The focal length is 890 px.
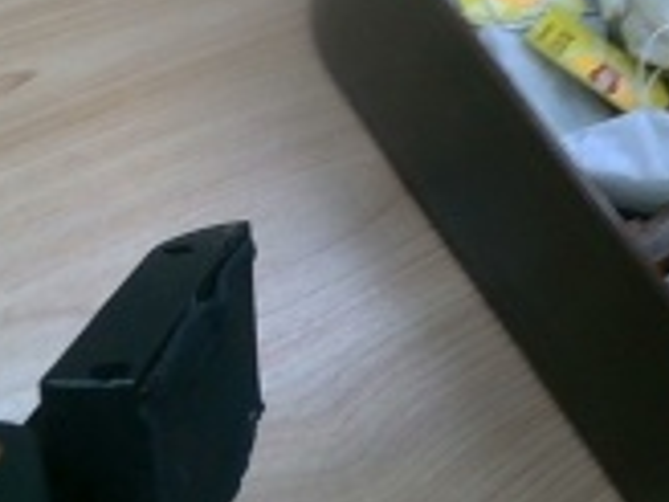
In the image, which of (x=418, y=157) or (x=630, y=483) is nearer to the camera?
(x=630, y=483)

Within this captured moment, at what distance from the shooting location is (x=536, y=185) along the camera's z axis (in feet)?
0.489

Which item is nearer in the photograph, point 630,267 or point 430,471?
point 630,267

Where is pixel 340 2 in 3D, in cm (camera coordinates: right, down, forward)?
(0.2, -5.4, 19.3)

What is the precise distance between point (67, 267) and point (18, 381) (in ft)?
0.085

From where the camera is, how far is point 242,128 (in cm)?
21.2

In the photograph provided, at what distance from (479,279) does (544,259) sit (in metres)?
0.034

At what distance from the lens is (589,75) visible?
17.5 cm

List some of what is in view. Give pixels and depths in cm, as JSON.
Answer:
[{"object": "tray wall", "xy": [507, 218], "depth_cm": 16.4}]

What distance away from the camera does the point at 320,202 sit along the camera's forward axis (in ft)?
0.670

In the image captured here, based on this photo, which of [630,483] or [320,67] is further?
[320,67]

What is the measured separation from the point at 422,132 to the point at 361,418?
6.0 centimetres

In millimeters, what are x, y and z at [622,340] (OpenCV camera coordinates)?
(49, 15, 146)

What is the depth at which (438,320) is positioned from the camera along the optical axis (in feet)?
0.631

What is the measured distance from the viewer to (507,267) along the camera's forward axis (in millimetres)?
175

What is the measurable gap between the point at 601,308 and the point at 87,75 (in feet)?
0.443

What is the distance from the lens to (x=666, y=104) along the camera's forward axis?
17.9 cm

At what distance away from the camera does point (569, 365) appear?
0.556ft
